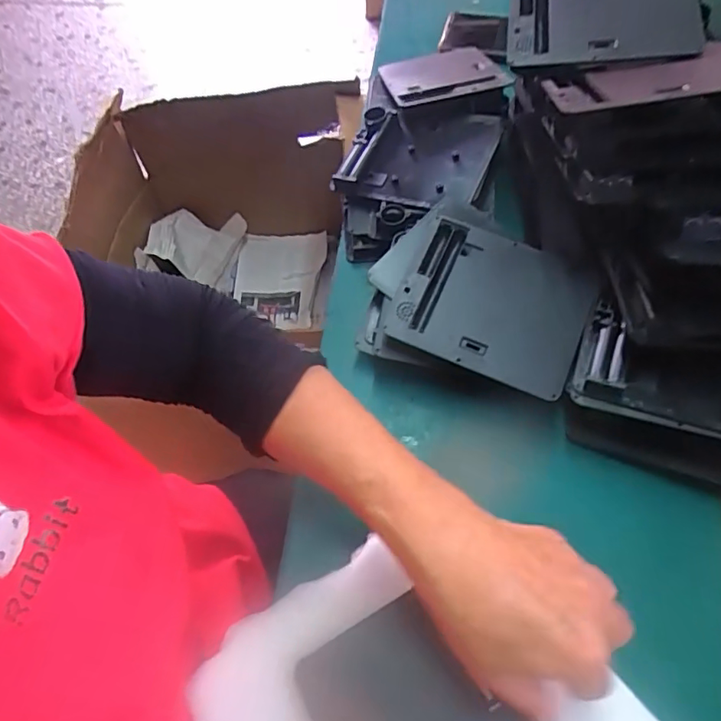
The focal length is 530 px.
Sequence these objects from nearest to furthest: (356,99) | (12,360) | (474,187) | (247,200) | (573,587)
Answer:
(12,360), (573,587), (474,187), (356,99), (247,200)

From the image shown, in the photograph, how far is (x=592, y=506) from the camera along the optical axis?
1.283 ft

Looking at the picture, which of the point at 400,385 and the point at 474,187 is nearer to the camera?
the point at 400,385

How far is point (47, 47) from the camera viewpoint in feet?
5.880

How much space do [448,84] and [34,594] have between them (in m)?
0.523

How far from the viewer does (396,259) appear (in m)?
0.420

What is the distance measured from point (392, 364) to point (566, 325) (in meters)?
0.132

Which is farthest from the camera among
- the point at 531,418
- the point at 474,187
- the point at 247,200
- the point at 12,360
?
the point at 247,200

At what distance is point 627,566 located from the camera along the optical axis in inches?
14.69

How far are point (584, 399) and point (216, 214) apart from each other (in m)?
0.884

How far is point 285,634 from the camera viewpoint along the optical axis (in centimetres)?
33.9

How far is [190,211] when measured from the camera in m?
1.051

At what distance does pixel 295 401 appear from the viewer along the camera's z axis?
0.993ft

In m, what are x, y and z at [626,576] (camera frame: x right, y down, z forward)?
(0.185, 0.150, 0.371)

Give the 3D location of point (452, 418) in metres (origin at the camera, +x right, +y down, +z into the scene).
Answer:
(0.072, 0.045, 0.417)

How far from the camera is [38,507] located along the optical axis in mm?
238

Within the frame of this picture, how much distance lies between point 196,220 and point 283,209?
0.175 m

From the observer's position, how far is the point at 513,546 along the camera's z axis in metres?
0.263

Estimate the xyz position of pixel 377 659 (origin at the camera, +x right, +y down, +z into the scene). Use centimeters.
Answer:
(1.1, 18.3, 32.7)

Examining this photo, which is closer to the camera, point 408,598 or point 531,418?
point 408,598

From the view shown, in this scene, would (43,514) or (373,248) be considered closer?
(43,514)

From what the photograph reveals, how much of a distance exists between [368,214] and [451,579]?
0.342m

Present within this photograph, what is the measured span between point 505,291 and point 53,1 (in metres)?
2.251
